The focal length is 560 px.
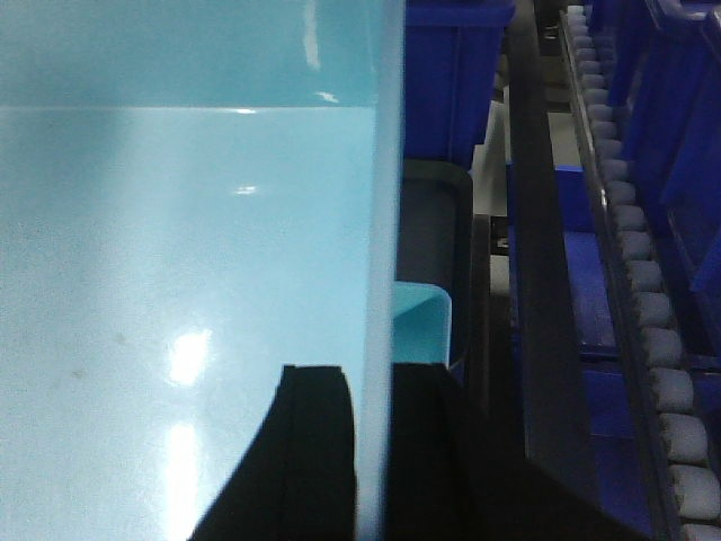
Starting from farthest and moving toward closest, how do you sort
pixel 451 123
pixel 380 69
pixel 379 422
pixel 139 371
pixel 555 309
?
pixel 451 123, pixel 555 309, pixel 139 371, pixel 380 69, pixel 379 422

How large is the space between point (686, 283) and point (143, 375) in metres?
0.484

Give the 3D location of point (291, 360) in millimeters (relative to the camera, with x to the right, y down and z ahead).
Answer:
(-24, 38, 198)

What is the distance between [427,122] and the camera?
0.505m

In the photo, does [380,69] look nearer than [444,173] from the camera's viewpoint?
Yes

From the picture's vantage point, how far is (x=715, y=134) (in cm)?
41.6

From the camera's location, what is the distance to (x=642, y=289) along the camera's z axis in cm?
46.0

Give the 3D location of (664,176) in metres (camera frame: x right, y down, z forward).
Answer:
(0.261, -0.065, 0.484)

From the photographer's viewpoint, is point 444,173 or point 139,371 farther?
point 444,173

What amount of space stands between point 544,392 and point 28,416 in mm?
300

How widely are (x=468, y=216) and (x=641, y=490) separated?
253 millimetres

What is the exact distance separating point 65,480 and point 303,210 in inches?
4.81

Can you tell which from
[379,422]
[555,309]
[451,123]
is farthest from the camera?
[451,123]

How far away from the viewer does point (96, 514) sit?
18.3 centimetres

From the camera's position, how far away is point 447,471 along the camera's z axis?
0.270 ft

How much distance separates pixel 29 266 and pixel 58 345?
0.033 meters

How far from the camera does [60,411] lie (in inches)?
7.64

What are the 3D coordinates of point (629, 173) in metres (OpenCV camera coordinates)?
(0.260, -0.076, 0.542)

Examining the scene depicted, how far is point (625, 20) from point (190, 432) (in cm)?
69.1

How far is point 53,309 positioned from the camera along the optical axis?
202mm

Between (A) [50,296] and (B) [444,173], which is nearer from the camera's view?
(A) [50,296]

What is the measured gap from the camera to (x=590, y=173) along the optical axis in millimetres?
598

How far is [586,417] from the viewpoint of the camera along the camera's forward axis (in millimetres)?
371
